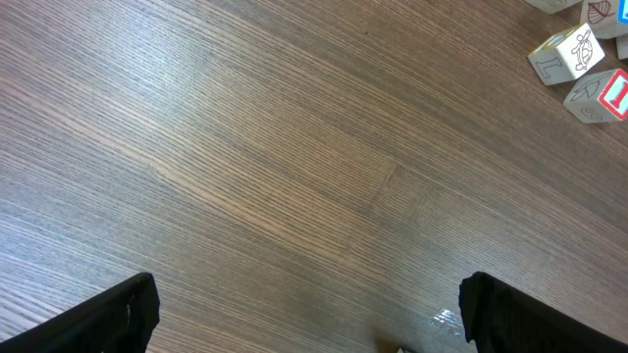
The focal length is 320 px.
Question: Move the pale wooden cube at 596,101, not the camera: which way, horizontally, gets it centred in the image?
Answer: left

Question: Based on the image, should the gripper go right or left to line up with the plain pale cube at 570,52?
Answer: right

